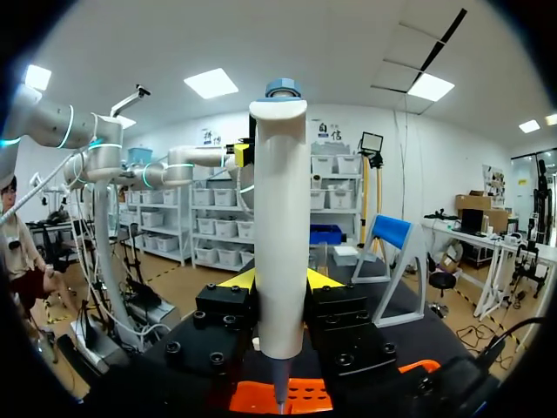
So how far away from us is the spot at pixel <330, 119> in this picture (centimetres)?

262.1 centimetres

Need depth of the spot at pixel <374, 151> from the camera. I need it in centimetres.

188.9 centimetres

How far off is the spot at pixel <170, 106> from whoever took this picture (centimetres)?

243.7 centimetres

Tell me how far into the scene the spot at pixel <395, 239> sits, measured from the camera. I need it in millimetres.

406 millimetres

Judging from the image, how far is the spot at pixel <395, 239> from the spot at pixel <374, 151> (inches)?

71.4 inches

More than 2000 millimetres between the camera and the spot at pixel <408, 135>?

Yes

